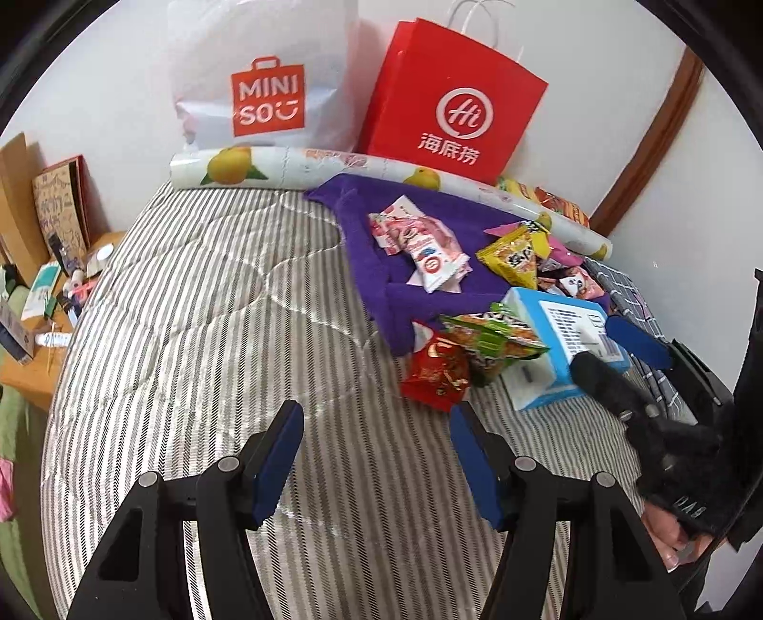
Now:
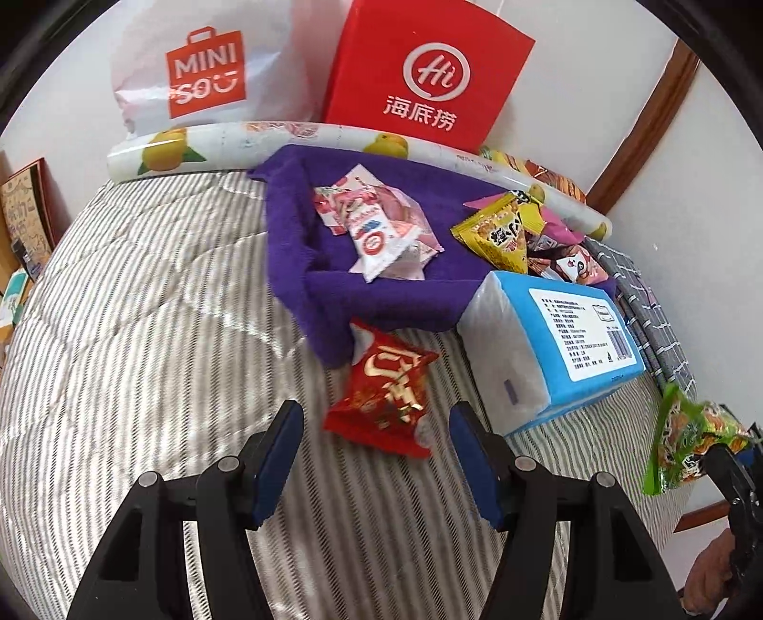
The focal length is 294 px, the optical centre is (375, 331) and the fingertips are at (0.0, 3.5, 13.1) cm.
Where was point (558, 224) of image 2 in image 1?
[562, 249]
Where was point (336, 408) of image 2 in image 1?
[409, 380]
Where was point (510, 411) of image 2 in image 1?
[526, 388]
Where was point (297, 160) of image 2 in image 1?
[356, 189]
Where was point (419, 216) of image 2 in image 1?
[455, 242]
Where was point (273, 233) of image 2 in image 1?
[353, 252]
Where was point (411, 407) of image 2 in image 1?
[460, 381]
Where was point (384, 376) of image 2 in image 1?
[442, 357]
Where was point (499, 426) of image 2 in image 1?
[517, 400]
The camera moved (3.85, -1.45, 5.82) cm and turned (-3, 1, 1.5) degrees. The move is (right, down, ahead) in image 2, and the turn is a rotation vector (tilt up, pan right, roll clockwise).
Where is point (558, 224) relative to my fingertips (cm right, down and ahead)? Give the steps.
In image 1: (562, 249)
Lens distortion: too large to triangulate
Depth ~ 24.7 cm
Right of the camera ~ 18.9 cm
Down from the camera ~ -11.1 cm
From the fingertips = (right, down, depth) - fingertips = (18.9, -11.1, 24.7) - (0.0, 3.5, 13.1) = (18.9, -14.6, 11.6) cm
If I closed now, would that point be between the fingertips? no
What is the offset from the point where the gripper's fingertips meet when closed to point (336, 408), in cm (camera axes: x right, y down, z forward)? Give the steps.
In image 1: (409, 380)
Lens distortion: small
With the camera's turn undone = (409, 380) rotated by (3, -1, -1.5) degrees = (405, 363)
Shift in x = 405 - 336 = 69 px
Pixels from centre = 405 - 375 = 30 px
Depth = (focal length * move right - pixels from centre * move ahead) / shift = (294 * 3.85 - 30 * 5.82) / 69 = (1131.9 - 174.6) / 69 = 957.3 / 69 = 13.9 cm
Right of the camera = (x - centre x) * depth / focal length = (336 - 375) * 13.9 / 294 = -1.8 cm
Down from the camera = (y - centre y) * depth / focal length = (408 - 331) * 13.9 / 294 = 3.6 cm
From the fingertips = (right, down, depth) - fingertips = (-1.8, 3.6, 13.9) - (0.0, 3.5, 13.1) = (-1.8, 0.1, 0.8) cm
If I closed now, would that point be between the fingertips? maybe
